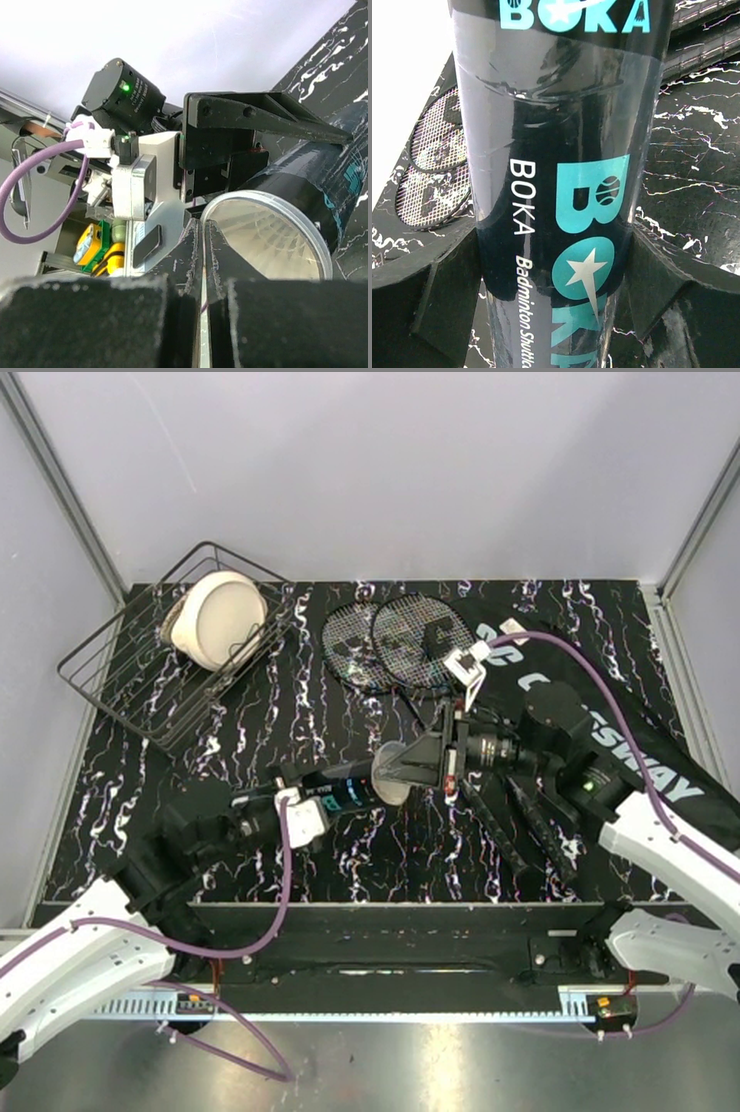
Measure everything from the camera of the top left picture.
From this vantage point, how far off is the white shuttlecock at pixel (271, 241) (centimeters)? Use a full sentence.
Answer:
The distance between the lens and the white shuttlecock at pixel (271, 241) is 14.3 centimeters.
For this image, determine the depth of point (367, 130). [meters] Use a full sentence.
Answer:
Relative to the camera, point (367, 130) sits at a depth of 0.276 meters.
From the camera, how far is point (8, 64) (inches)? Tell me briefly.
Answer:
Along the camera's viewing axis, point (8, 64) is 27.1 inches out.
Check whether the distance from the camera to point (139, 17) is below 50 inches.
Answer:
yes
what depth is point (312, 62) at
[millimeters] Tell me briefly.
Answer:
Point (312, 62) is at a depth of 609 millimeters.
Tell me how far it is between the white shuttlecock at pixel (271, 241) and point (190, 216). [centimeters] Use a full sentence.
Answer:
The vector from the white shuttlecock at pixel (271, 241) to point (190, 216) has a length of 11.5 centimeters.
